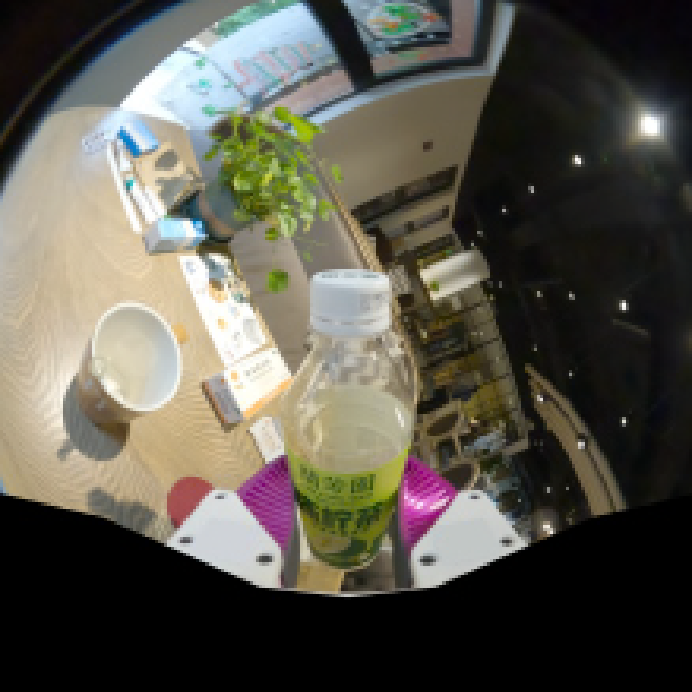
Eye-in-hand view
Let me know how far beyond the leafy green plant located at (273, 169) the spot at pixel (285, 260) sits along the viewing direction.
A: 382 millimeters B: 878 millimeters C: 579 millimeters
-> B
Between the green label located at (349, 510) and the white cup located at (134, 355), which is further from where the shot was taken?
A: the white cup B: the green label
-> A
Find the depth of the spot at pixel (541, 327).
A: 3604 millimeters B: 1105 millimeters C: 1996 millimeters
-> A
Let me know the depth of the spot at pixel (235, 409).
A: 668 millimeters B: 1251 millimeters C: 2345 millimeters D: 356 millimeters
-> D
How far does the camera sit from the spot at pixel (219, 140)?
A: 193 millimeters B: 370 millimeters
-> B
